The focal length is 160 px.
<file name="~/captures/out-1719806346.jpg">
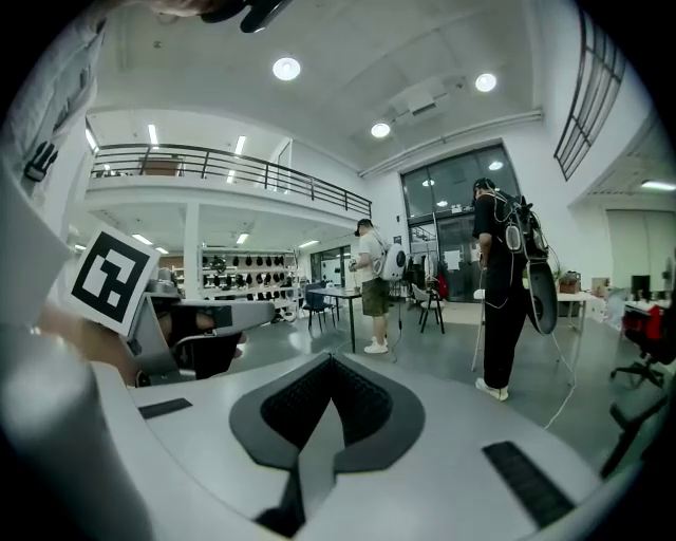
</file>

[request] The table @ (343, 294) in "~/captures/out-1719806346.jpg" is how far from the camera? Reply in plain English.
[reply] Estimated at 2.21 meters.
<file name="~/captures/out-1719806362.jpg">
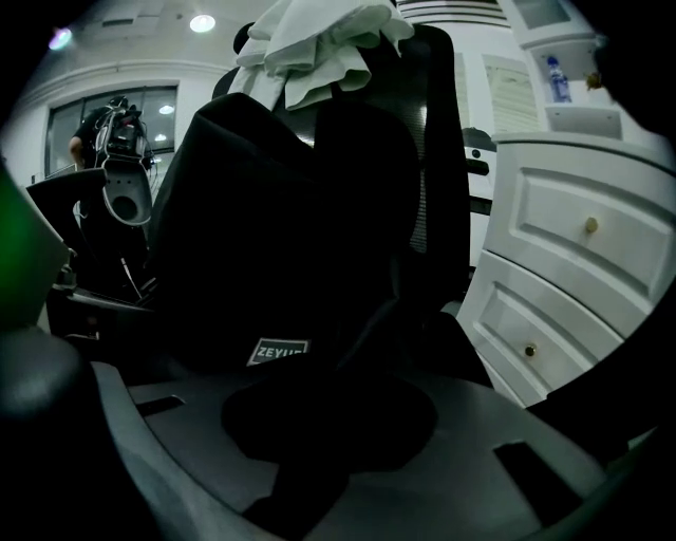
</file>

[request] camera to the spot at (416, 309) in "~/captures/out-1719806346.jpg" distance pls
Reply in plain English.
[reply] 3.66 meters from the camera.
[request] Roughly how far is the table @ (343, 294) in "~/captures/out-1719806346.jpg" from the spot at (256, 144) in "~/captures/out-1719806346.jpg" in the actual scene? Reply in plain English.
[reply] About 5.03 meters.
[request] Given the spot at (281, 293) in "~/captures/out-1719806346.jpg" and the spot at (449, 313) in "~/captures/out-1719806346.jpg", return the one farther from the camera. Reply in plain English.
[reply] The spot at (281, 293) in "~/captures/out-1719806346.jpg" sits farther back.
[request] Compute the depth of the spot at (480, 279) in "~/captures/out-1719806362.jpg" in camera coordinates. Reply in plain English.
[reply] 0.28 meters or so.
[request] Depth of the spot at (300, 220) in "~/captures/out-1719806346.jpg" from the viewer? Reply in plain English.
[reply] About 3.70 meters.
